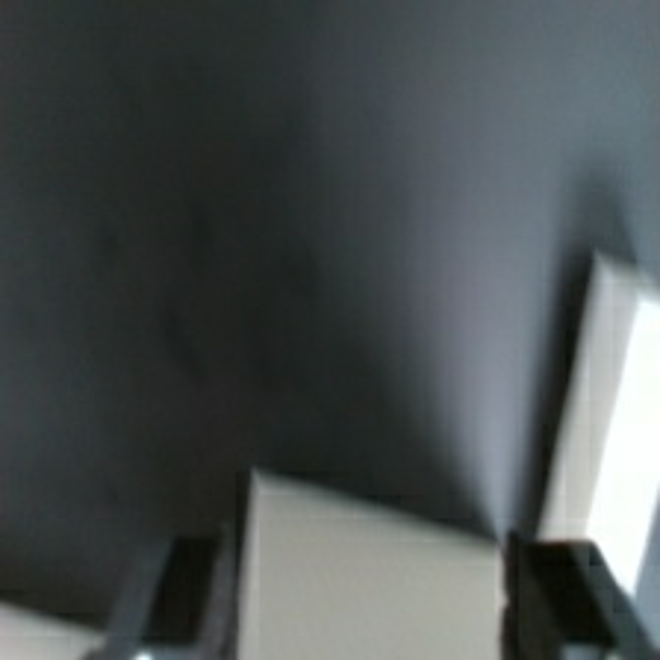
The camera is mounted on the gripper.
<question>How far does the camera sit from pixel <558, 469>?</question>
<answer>21.4 centimeters.</answer>
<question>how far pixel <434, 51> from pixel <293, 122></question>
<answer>5.8 centimeters.</answer>
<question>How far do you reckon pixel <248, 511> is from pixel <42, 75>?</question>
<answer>13.5 centimeters.</answer>
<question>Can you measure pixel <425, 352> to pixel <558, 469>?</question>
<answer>6.9 centimeters.</answer>
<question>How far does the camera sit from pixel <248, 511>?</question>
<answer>22.3 centimeters.</answer>
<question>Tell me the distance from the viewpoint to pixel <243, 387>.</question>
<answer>21.0 centimeters.</answer>
